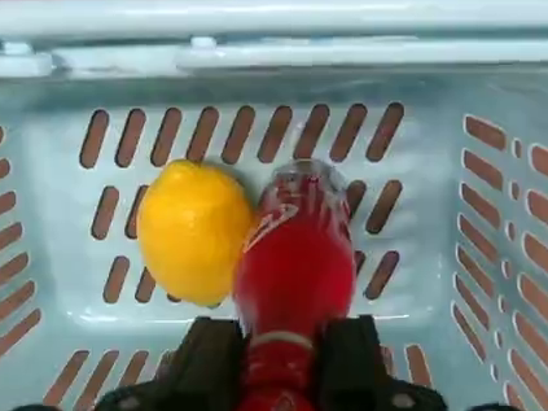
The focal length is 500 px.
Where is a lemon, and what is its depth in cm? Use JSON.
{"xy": [196, 232], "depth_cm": 26.0}
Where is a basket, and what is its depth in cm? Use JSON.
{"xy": [415, 8], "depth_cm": 11.0}
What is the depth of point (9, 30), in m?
0.113
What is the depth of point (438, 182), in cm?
30.5
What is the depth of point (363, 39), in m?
0.114
